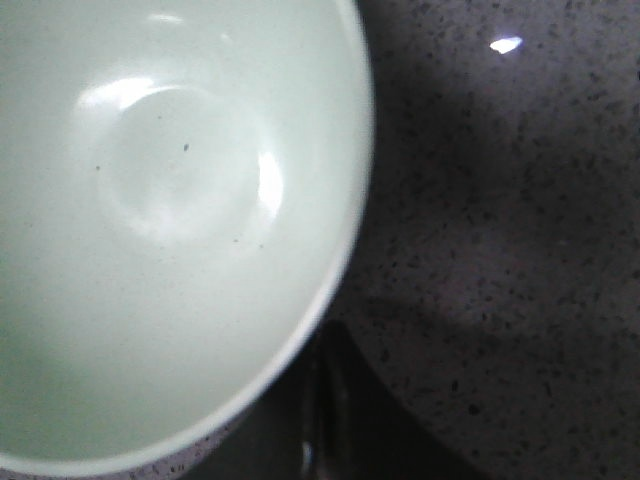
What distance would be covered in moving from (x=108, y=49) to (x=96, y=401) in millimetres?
97

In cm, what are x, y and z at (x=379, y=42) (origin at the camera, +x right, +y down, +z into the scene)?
(1.8, -5.4, 14.3)

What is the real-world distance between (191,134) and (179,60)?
0.070 feet

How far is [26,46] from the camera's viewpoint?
0.140 m

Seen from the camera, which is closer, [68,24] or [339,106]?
[339,106]

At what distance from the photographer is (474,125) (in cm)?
13.6

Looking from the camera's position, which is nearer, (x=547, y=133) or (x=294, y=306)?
(x=294, y=306)

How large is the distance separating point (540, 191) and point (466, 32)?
0.159 feet

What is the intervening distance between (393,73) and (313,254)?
62 millimetres

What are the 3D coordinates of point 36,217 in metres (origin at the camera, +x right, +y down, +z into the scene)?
(-0.083, -0.003, 0.147)

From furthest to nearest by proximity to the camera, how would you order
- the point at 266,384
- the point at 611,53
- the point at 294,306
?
the point at 611,53 > the point at 294,306 > the point at 266,384

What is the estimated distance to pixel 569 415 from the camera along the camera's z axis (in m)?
0.127

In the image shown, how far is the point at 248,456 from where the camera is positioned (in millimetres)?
66

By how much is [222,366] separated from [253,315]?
0.016m

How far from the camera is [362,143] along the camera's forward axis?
0.087 meters

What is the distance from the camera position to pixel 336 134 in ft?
0.357

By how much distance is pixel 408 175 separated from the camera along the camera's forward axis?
0.456 ft

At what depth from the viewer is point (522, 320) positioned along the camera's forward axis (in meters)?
0.131

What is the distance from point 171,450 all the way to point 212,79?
9.9 centimetres

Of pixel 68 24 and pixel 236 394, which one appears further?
pixel 68 24

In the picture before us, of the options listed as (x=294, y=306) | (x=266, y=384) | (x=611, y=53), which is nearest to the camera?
(x=266, y=384)

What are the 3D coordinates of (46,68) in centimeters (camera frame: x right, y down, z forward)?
(-7.8, -4.6, 14.4)

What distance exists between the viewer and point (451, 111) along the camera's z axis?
0.137 metres
